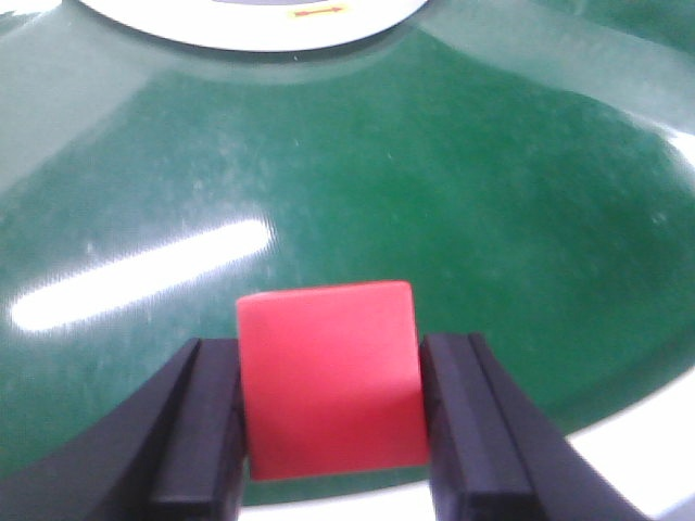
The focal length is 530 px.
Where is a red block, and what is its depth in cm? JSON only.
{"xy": [331, 384], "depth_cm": 10.6}
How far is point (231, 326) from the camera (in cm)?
42.9
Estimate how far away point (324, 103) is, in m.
0.60
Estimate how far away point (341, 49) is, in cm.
66.8
